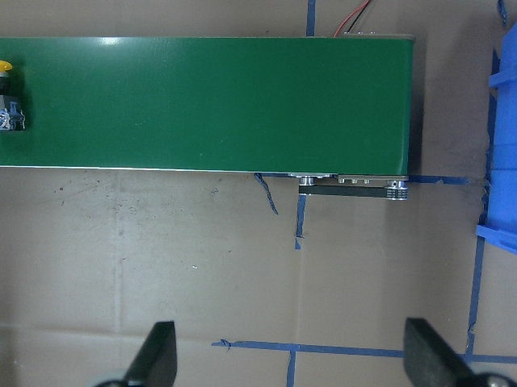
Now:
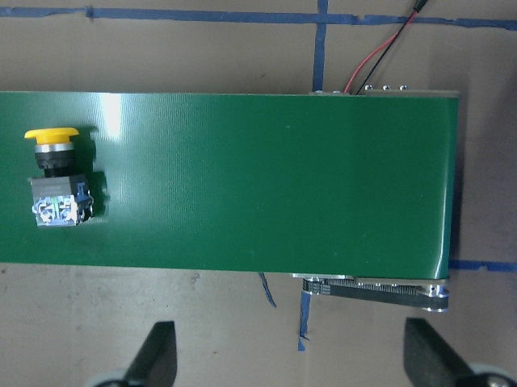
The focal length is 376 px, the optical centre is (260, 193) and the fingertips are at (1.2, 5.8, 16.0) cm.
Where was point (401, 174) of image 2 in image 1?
[370, 95]
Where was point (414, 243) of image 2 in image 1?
[381, 148]
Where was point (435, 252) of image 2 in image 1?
[396, 155]
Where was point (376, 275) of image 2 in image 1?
[352, 172]
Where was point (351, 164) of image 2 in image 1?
[330, 88]
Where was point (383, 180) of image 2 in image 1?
[355, 99]
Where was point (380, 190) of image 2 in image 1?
[353, 107]
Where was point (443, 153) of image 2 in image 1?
[402, 80]
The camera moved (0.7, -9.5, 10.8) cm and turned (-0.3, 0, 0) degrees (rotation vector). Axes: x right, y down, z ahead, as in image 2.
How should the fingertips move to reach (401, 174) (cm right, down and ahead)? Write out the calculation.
Same point in image 1: (370, 95)
Lens distortion: small
With the camera's turn undone = (370, 95) rotated by (0.3, 0, 0) degrees = (370, 93)
Shift in y = 93 - 174 = -81 px
Pixels from centre = 93 - 193 = -100 px
Depth = (focal length * move down - pixels from centre * move ahead) / shift = (376 * (-9.5) - (-100) * 10.8) / (-81) = (-3572 - (-1080)) / (-81) = -2492 / (-81) = 30.8 cm
Right of the camera = (x - centre x) * depth / focal length = (401 - 260) * 30.8 / 376 = 11.6 cm
Down from the camera = (y - centre y) * depth / focal length = (174 - 193) * 30.8 / 376 = -1.6 cm
Offset = (right, down, depth) - fingertips = (11.6, -1.6, 30.8) - (1.2, 5.8, 16.0) = (10.4, -7.4, 14.8) cm
Would the fingertips close on that exact spot? no
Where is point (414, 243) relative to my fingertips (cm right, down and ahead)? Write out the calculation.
Same point in image 1: (381, 148)
Lens distortion: small
With the camera's turn undone = (381, 148) rotated by (0.3, 0, 0) degrees = (381, 146)
Shift in y = 146 - 243 = -97 px
Pixels from centre = 146 - 193 = -47 px
Depth = (focal length * move down - pixels from centre * move ahead) / shift = (376 * (-9.5) - (-47) * 10.8) / (-97) = (-3572 - (-507.6)) / (-97) = -3064.4 / (-97) = 31.6 cm
Right of the camera = (x - centre x) * depth / focal length = (414 - 260) * 31.6 / 376 = 12.9 cm
Down from the camera = (y - centre y) * depth / focal length = (243 - 193) * 31.6 / 376 = 4.2 cm
Offset = (right, down, depth) - fingertips = (12.9, 4.2, 31.6) - (1.2, 5.8, 16.0) = (11.7, -1.6, 15.6) cm
Would the fingertips close on that exact spot? no
